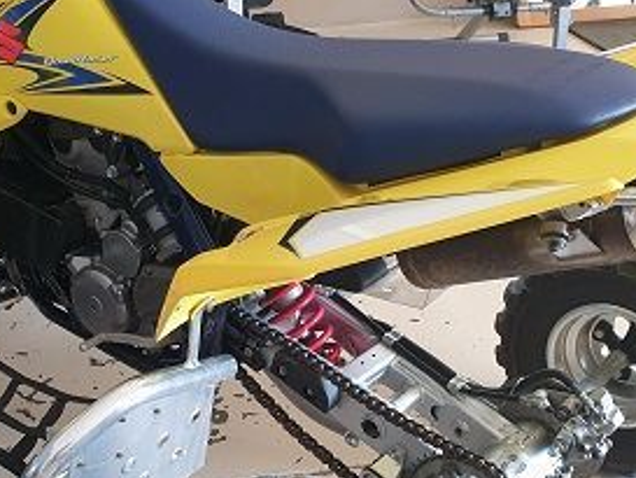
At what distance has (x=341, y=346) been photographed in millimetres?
1587

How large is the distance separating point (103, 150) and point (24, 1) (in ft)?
0.74

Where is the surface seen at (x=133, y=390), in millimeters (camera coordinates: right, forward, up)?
(-221, 1273, -181)

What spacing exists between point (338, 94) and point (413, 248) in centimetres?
19

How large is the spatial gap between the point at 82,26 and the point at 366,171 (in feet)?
1.52

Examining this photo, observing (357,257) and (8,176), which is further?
(8,176)

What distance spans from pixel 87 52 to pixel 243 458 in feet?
2.86

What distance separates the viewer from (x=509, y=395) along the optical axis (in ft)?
4.99

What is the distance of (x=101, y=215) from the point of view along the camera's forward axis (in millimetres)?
1553

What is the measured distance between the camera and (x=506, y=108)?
1.13m

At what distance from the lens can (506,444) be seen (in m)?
1.44

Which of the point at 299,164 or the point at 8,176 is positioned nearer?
the point at 299,164

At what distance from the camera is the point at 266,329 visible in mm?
1455

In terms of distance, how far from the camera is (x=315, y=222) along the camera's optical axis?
1.16 metres

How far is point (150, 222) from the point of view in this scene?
4.91ft

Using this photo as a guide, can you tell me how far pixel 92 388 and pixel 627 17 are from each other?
318 cm

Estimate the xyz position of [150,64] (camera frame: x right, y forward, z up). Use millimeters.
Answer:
(-211, 1363, 217)

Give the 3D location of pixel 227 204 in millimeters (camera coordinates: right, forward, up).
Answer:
(-113, 1346, 43)

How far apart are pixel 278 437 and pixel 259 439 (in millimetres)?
37

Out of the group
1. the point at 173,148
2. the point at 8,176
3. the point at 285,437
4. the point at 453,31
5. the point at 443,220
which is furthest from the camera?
the point at 453,31

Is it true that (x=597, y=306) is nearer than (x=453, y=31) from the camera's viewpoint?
Yes

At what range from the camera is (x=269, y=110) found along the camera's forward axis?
127 centimetres

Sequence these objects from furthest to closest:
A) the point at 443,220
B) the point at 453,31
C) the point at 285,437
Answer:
the point at 453,31 → the point at 285,437 → the point at 443,220
